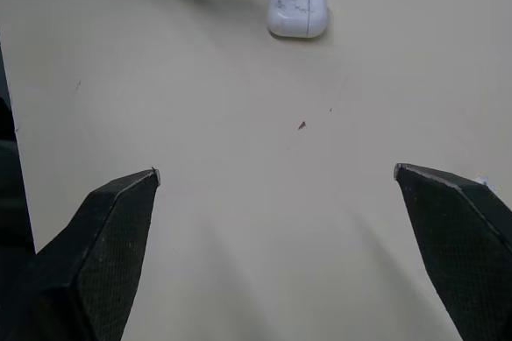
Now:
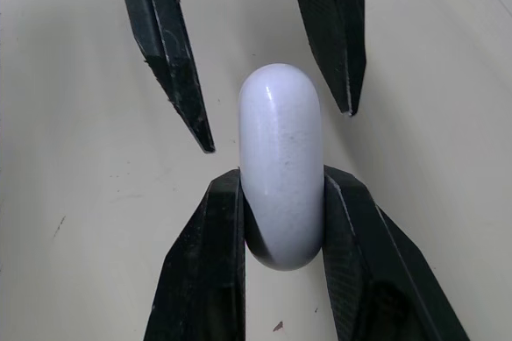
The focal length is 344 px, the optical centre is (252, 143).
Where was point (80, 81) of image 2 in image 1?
[90, 24]
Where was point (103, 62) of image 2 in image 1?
[109, 8]
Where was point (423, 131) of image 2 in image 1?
[381, 19]
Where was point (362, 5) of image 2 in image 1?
out of view
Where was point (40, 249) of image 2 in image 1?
[79, 145]
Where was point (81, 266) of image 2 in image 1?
[121, 149]
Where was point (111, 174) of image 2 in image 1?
[135, 81]
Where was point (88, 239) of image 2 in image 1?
[123, 129]
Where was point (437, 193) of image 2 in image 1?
[404, 54]
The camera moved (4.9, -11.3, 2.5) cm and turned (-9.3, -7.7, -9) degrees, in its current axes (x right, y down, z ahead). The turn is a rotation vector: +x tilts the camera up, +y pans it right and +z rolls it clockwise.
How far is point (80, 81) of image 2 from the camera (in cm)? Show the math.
Same point in image 1: (90, 24)
Lens distortion: small
Without the rotation = (90, 24) rotated by (9.3, 7.7, 9) degrees = (158, -56)
Parallax in y = -56 - 81 = -137 px
Pixels from centre = -56 - 143 = -199 px
Depth = (focal length · move down - pixels from centre · move ahead) / parallax = (344 · (-11.3) - (-199) · 2.5) / (-137) = (-3887.2 - (-497.5)) / (-137) = -3389.7 / (-137) = 24.7 cm
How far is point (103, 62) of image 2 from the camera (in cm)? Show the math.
Same point in image 1: (109, 8)
Lens distortion: small
Without the rotation = (109, 8) rotated by (9.3, 7.7, 9) degrees = (179, -72)
Parallax in y = -72 - 62 = -134 px
Pixels from centre = -72 - 143 = -215 px
Depth = (focal length · move down - pixels from centre · move ahead) / parallax = (344 · (-11.3) - (-215) · 2.5) / (-134) = (-3887.2 - (-537.5)) / (-134) = -3349.7 / (-134) = 25.0 cm
